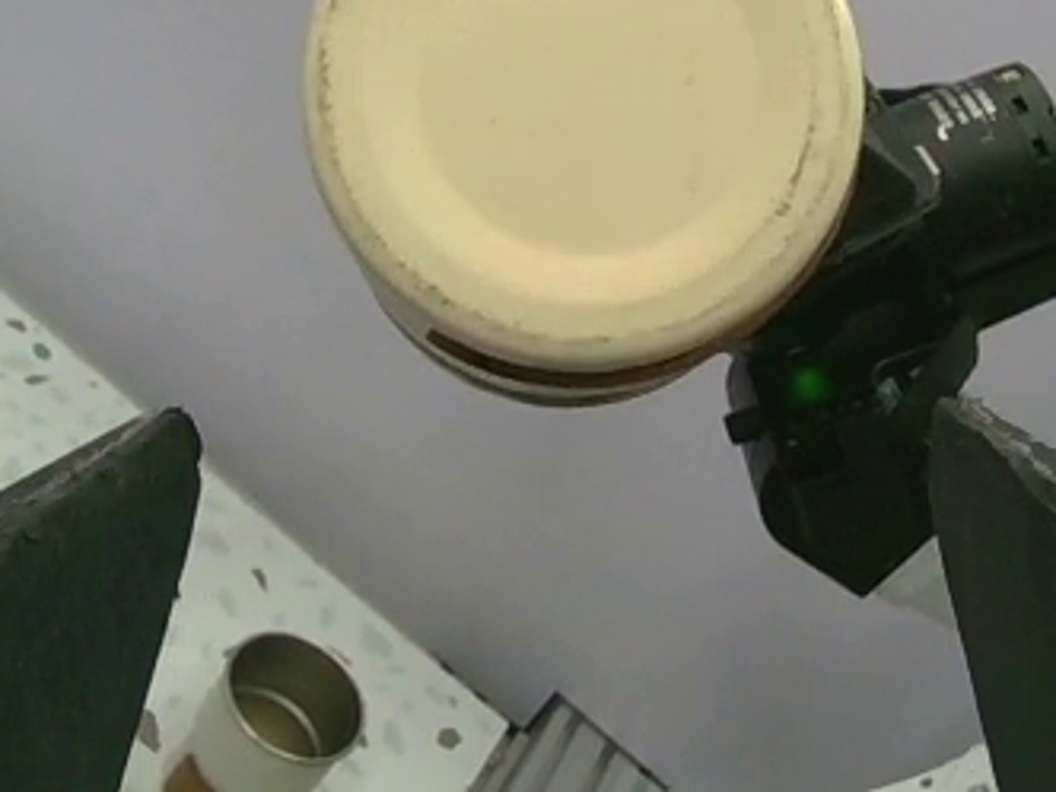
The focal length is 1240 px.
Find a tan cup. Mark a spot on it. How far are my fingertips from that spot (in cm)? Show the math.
Where the fingertips would meet: pixel (565, 428), depth ≈ 14.8 cm
Tan cup: pixel (284, 714), depth ≈ 65.4 cm
Ahead = object depth - fingertip depth = 65.4 - 14.8 = 50.6 cm
Right of the fingertips ≈ -17.7 cm
Down from the fingertips ≈ 23.6 cm
Straight-line distance = sqrt(ahead^2 + right^2 + down^2) = sqrt(50.6^2 + (-17.7)^2 + 23.6^2) = 58.6 cm
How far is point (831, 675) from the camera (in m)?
0.80
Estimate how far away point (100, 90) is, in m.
0.87
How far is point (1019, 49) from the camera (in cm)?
67.7
